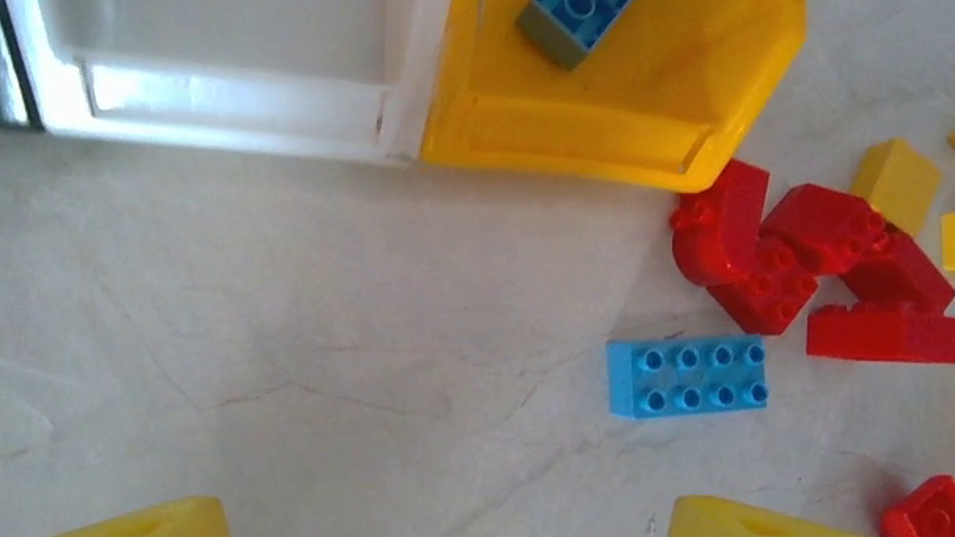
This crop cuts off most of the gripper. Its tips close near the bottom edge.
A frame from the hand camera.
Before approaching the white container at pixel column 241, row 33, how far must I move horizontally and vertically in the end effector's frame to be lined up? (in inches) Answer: Left: 3.1 inches / up: 2.3 inches.
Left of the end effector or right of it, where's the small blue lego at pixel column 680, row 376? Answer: Right.
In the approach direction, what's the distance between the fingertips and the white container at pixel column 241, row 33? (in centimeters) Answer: 19.1 centimeters.
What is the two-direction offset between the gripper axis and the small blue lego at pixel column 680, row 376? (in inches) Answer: Right: 3.8 inches / down: 2.6 inches.
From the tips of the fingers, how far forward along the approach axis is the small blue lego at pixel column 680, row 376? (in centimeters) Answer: 14.2 centimeters.
